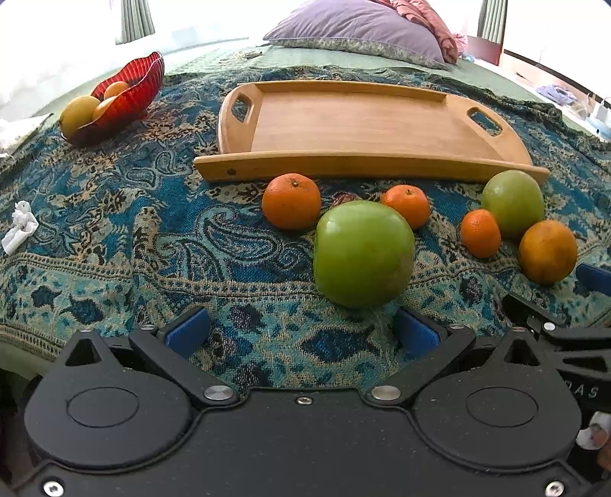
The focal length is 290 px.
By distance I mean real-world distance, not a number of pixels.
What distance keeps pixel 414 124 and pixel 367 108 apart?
6.9cm

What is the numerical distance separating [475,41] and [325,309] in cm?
202.2

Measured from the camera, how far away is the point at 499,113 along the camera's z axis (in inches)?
16.65

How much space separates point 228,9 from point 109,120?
147.0cm

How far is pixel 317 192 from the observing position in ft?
0.620

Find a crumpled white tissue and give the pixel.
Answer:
(21, 226)

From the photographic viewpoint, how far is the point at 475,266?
16.5 centimetres

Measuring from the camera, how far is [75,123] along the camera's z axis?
0.983ft

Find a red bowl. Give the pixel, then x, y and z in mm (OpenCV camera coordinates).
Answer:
[122, 99], at (-252, -196, 302)

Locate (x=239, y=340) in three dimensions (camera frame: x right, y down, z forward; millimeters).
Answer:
(-33, 51, 137)

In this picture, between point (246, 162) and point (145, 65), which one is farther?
point (145, 65)

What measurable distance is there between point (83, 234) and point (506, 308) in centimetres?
32.7

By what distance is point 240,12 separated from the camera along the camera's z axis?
121.4 cm

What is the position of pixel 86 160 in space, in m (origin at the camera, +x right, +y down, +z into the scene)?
(-0.291, -0.107, 0.287)

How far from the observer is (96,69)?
39.53 inches

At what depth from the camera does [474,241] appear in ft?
0.549

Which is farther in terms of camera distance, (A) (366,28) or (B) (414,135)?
(A) (366,28)

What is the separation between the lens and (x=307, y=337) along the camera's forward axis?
0.139 m

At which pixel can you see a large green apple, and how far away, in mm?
[363,254], 124 mm

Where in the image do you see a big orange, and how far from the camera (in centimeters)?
[547, 252], 13.9 centimeters

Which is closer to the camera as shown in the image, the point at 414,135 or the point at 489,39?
the point at 414,135

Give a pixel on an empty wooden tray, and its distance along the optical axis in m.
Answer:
[367, 126], 0.307 m
